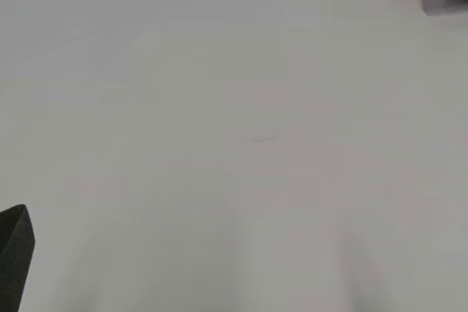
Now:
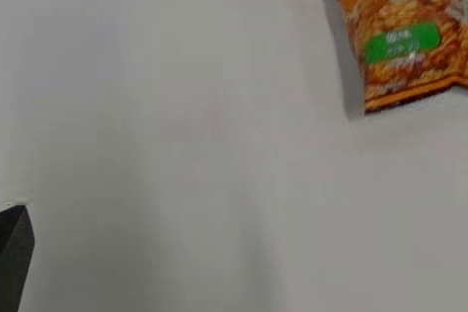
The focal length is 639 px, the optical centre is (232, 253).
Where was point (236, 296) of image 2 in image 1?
[299, 111]
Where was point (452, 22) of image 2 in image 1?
out of view
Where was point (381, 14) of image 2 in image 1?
out of view
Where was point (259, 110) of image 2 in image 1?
[338, 9]
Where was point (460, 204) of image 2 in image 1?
out of view
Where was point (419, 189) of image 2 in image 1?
out of view
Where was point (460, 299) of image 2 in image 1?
out of view
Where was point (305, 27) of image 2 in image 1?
out of view
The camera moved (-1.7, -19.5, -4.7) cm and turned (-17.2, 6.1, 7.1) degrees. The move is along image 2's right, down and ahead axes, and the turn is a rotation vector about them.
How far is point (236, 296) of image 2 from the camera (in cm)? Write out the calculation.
In image 1: (299, 111)
Lens distortion: small
Without the rotation = (299, 111) rotated by (17.2, -6.1, -7.1) degrees = (201, -114)
Parallax in y = -114 - 296 = -410 px
Pixels from centre = -114 - 253 = -367 px
Depth = (focal length * move down - pixels from centre * move ahead) / parallax = (639 * (-19.5) - (-367) * (-4.7)) / (-410) = (-12460.5 - 1724.9) / (-410) = -14185.4 / (-410) = 34.6 cm
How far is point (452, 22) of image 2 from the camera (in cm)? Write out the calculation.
In image 1: out of view, so can't triangulate
Depth by eye: about 37.0 cm
